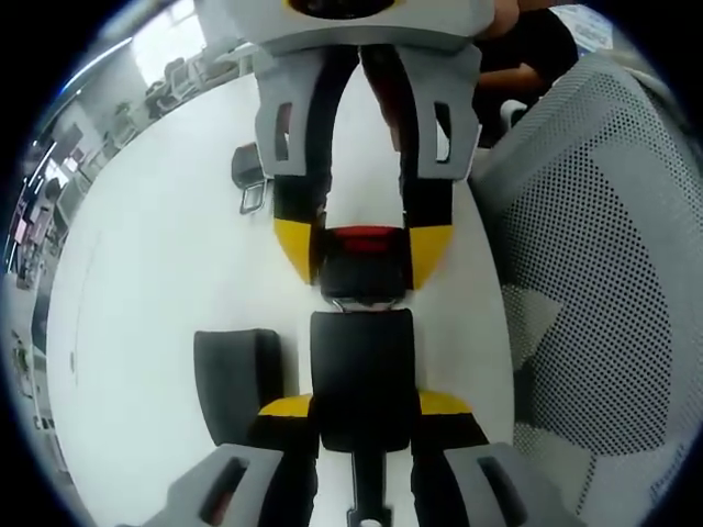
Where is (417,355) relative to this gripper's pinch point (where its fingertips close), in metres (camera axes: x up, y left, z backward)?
(0.014, -0.031, -0.011)

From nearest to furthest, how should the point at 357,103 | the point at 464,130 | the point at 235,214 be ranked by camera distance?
the point at 464,130
the point at 235,214
the point at 357,103

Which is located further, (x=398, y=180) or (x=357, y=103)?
(x=357, y=103)

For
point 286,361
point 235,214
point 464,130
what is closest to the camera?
point 464,130

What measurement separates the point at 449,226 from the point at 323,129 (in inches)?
2.94

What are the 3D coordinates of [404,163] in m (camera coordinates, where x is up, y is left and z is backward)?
(0.053, -0.022, -0.098)

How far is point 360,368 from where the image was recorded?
0.314 ft

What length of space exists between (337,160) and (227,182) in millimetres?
104

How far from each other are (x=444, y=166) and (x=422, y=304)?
0.266 ft

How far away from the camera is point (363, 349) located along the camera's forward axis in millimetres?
98

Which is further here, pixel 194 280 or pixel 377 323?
pixel 194 280

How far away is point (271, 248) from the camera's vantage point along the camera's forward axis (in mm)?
153

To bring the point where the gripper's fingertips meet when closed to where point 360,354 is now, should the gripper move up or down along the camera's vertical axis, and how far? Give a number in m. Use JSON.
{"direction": "up", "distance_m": 0.025}

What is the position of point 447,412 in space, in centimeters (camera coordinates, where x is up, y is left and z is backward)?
(-5.4, -3.6, -7.8)

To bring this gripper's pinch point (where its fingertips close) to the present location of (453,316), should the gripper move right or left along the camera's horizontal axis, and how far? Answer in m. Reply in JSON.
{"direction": "right", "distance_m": 0.055}

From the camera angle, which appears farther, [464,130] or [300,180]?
[300,180]

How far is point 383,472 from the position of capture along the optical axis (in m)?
0.082

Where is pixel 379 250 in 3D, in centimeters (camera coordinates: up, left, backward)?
(1.5, -1.2, -12.8)

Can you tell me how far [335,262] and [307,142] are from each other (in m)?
0.065

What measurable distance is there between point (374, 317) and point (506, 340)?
9.7 centimetres

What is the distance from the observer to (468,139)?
0.259 ft

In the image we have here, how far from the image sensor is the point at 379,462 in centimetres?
8.3

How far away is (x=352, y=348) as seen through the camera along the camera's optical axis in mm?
99

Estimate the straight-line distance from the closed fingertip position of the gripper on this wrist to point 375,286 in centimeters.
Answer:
5.5

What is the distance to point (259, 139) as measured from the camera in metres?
0.086

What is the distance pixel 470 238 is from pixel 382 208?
0.068 meters

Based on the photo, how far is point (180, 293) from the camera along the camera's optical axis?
14.3 centimetres
